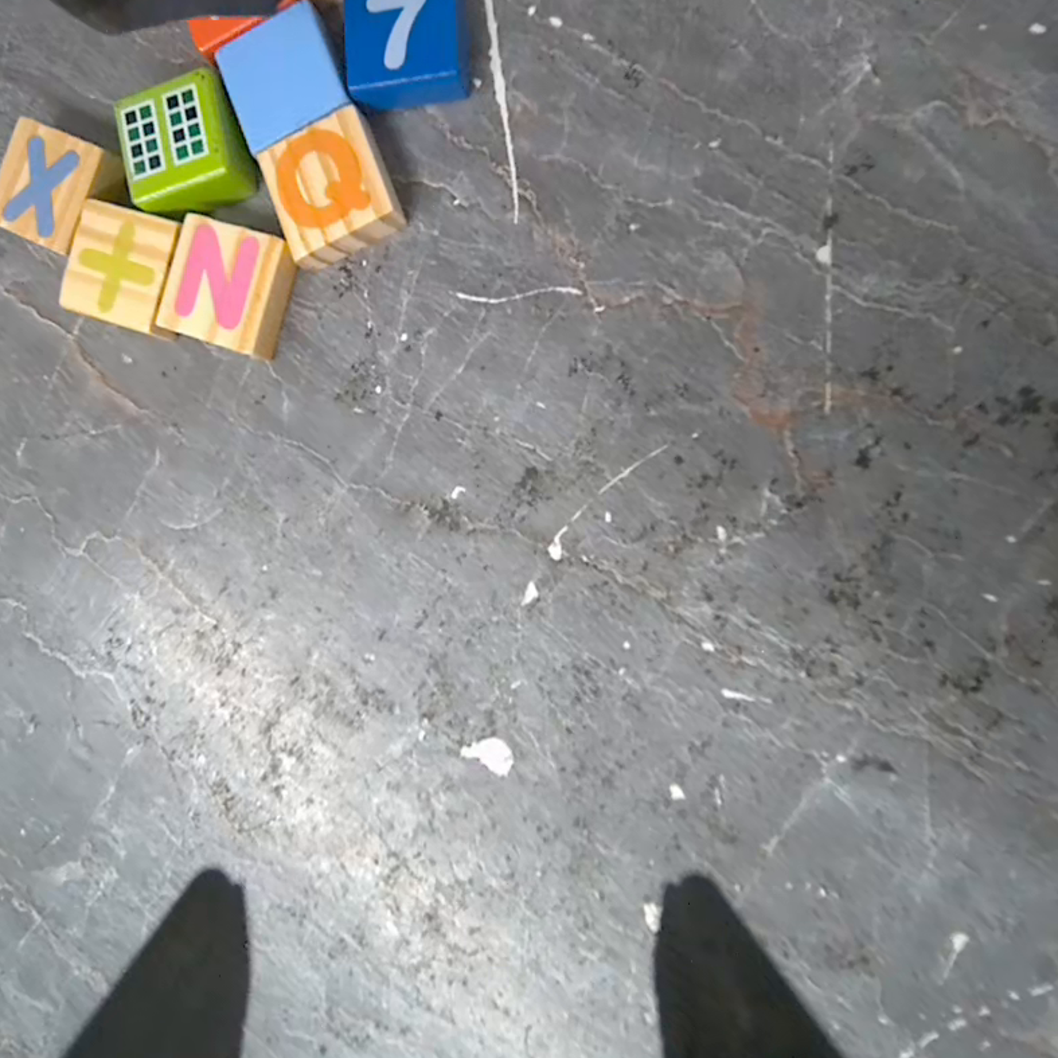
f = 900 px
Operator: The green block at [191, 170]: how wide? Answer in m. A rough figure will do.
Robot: 0.03 m.
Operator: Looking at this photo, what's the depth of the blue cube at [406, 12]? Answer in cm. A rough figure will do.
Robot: 23 cm.
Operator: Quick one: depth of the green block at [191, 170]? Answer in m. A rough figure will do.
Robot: 0.24 m.
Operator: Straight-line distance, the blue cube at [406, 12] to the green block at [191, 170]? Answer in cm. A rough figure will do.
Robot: 7 cm.
